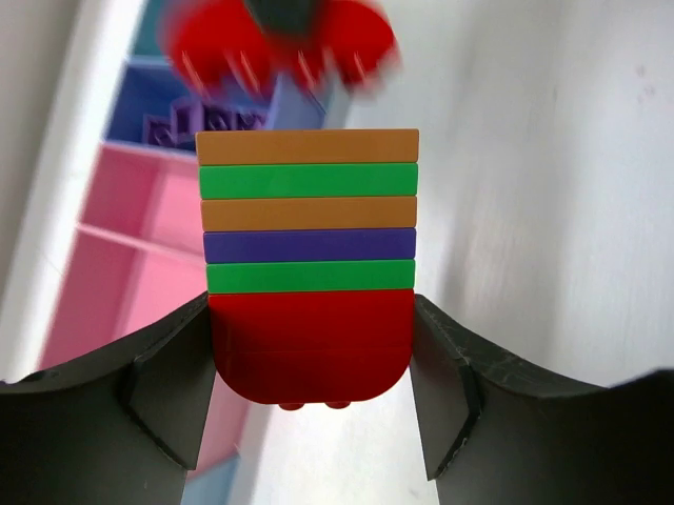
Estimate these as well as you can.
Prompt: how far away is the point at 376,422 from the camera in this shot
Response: 30.8 centimetres.

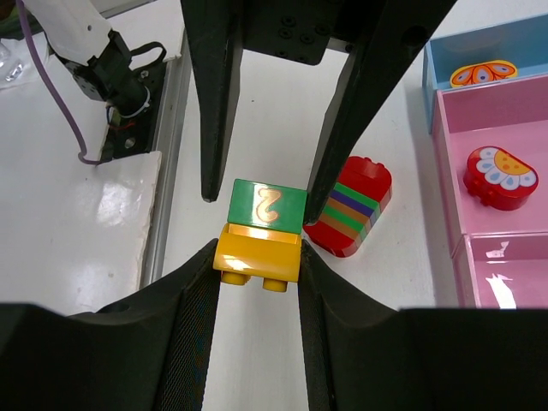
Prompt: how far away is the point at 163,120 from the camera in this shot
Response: 55.6 centimetres.

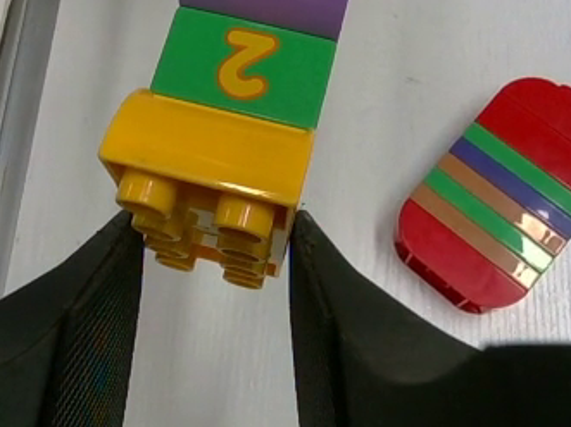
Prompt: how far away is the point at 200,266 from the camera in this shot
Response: 34.0 centimetres.

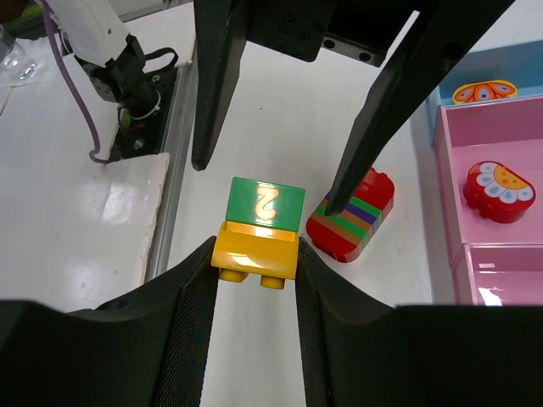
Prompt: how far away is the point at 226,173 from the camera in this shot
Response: 48.4 centimetres.

